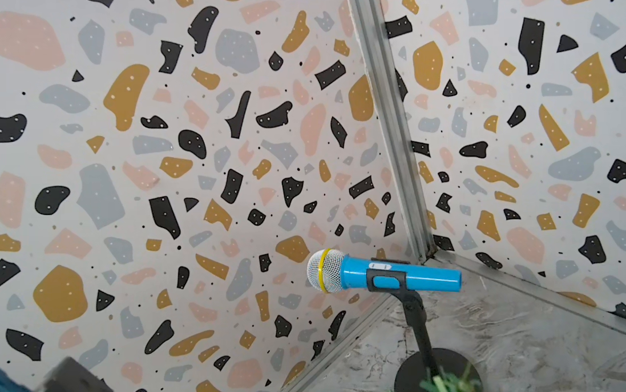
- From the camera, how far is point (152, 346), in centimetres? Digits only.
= 52.2
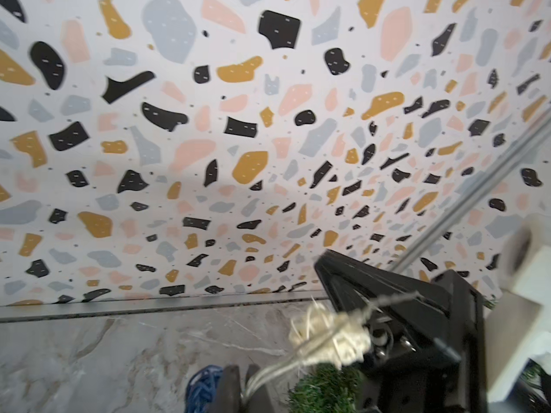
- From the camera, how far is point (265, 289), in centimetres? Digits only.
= 77.6
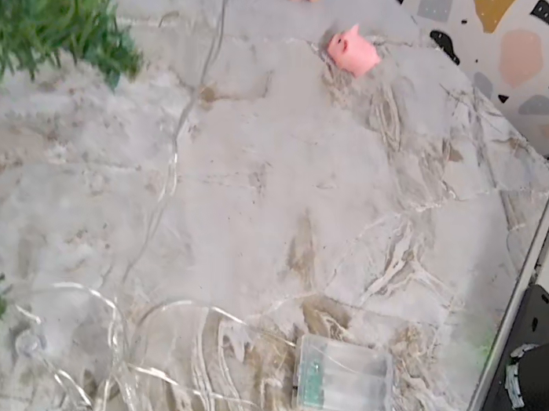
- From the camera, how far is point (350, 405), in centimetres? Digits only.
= 37.5
